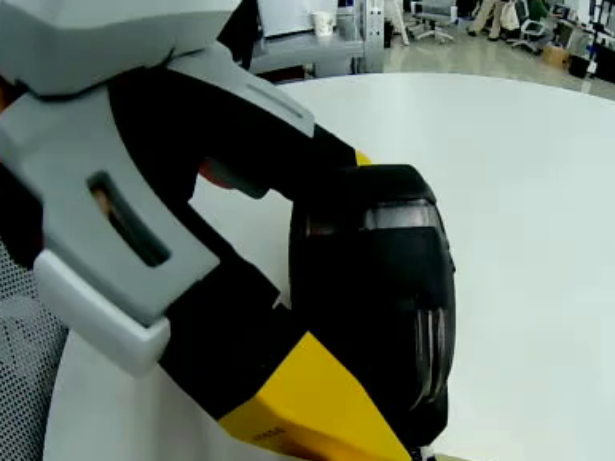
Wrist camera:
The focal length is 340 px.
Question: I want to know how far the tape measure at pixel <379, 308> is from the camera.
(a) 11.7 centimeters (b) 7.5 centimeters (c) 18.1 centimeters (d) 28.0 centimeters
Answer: b

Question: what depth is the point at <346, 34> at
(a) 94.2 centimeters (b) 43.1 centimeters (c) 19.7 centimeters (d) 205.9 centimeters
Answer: a

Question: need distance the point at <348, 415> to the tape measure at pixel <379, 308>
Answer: 2.6 centimeters

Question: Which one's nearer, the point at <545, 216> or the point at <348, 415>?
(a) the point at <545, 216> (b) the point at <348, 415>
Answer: b

